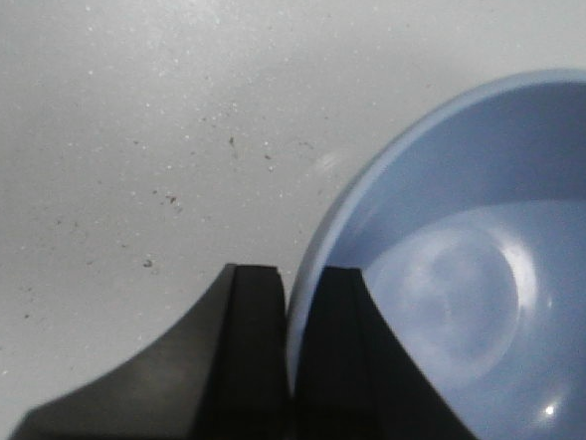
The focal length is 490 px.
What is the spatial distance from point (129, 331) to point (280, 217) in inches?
2.47

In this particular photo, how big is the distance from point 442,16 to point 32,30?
0.138 meters

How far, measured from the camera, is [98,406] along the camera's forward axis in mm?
65

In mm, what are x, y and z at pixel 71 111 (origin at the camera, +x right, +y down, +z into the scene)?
(-73, -35, 159)

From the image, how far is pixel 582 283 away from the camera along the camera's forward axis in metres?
0.165

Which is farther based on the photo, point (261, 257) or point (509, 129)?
point (261, 257)

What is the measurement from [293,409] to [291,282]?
0.290ft

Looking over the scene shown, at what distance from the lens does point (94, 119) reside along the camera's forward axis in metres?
0.160

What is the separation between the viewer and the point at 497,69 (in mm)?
172

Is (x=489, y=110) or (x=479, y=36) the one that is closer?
(x=489, y=110)

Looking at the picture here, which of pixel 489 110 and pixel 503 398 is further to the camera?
pixel 503 398

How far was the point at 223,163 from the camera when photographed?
16.5 centimetres

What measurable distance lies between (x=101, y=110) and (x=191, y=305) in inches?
2.80

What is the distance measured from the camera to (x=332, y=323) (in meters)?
0.095

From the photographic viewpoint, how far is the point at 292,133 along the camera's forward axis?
6.56 inches

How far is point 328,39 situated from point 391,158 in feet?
0.204

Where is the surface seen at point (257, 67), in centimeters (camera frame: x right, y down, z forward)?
(-1.2, -5.2, 16.4)

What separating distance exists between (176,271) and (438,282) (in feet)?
0.290

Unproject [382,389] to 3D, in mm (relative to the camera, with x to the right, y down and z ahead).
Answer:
(14, 26, 76)

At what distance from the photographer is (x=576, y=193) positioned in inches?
6.13

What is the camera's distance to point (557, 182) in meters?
0.153
